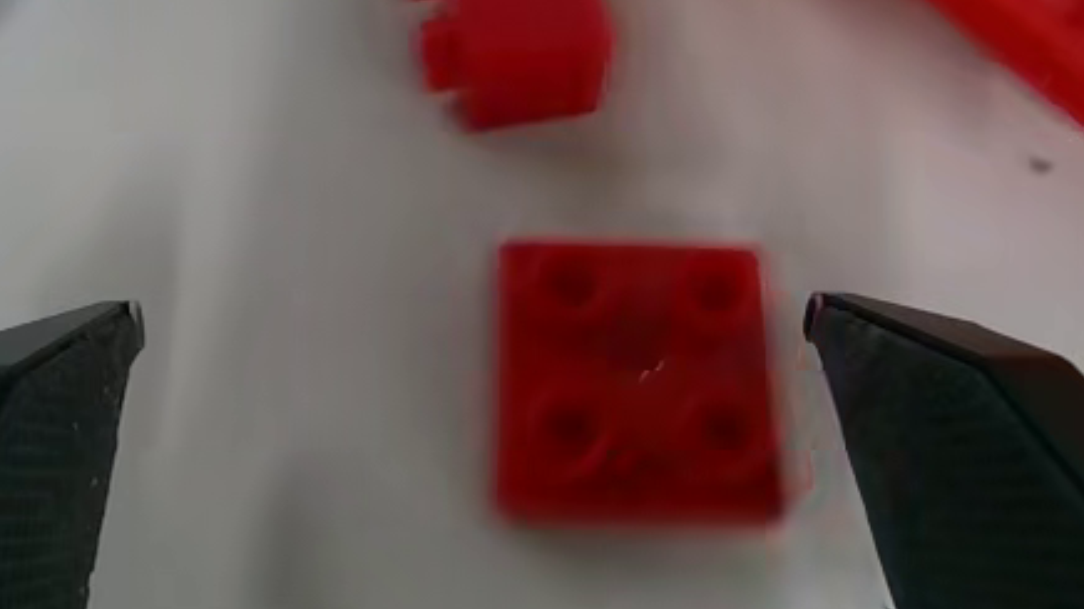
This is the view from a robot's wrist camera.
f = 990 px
the red block at 632,369 width (real):
3.0 cm
